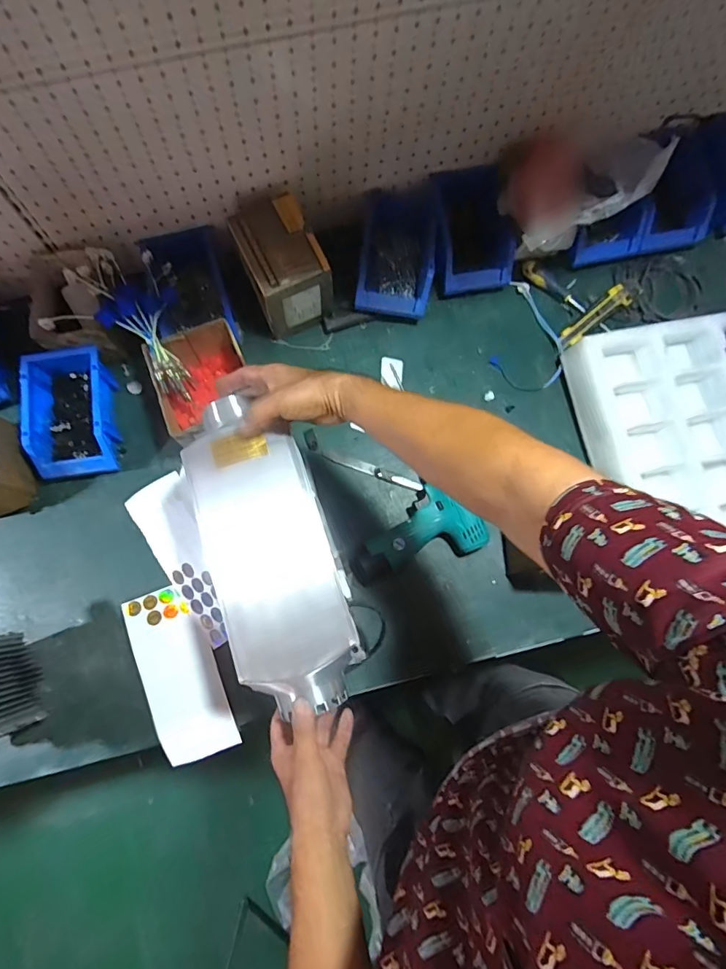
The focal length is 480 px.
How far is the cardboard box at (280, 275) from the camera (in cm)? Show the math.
Edges: (256, 196), (311, 325)
True size across the line of sight ≈ 22.2 cm
Size in the image = √((311 - 256)² + (325 - 196)²) = 140 px
Depth = focal length × true size / size in the image = 480 × 22.2 / 140 = 76.1 cm
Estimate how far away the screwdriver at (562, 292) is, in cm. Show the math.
Edges: (522, 265), (585, 313)
True size across the line of sight ≈ 13.5 cm
Size in the image = √((585 - 522)² + (313 - 265)²) = 79 px
Depth = focal length × true size / size in the image = 480 × 13.5 / 79 = 82.0 cm
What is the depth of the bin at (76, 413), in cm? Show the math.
Edges: (70, 349), (70, 479)
True size across the line of sight ≈ 20.1 cm
Size in the image = 479 - 349 = 130 px
Depth = focal length × true size / size in the image = 480 × 20.1 / 130 = 74.2 cm
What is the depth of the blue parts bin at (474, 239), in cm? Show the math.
Edges: (475, 166), (474, 294)
True size across the line of sight ≈ 21.1 cm
Size in the image = √((475 - 474)² + (294 - 166)²) = 128 px
Depth = focal length × true size / size in the image = 480 × 21.1 / 128 = 79.1 cm
